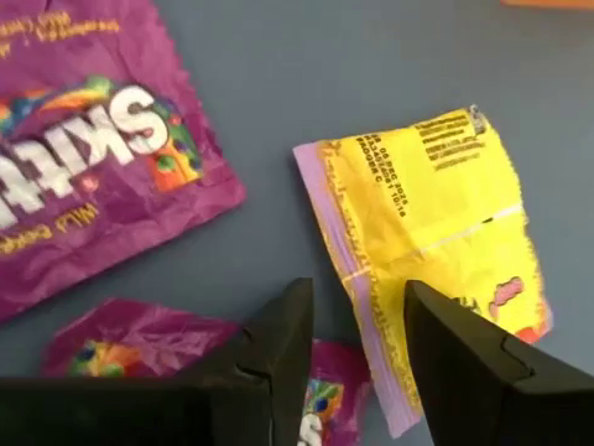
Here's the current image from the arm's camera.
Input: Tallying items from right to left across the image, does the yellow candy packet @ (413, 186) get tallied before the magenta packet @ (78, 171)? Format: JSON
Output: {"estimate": "yes"}
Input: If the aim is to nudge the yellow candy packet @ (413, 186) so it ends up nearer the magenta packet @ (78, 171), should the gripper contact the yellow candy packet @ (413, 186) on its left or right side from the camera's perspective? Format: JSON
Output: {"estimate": "right"}
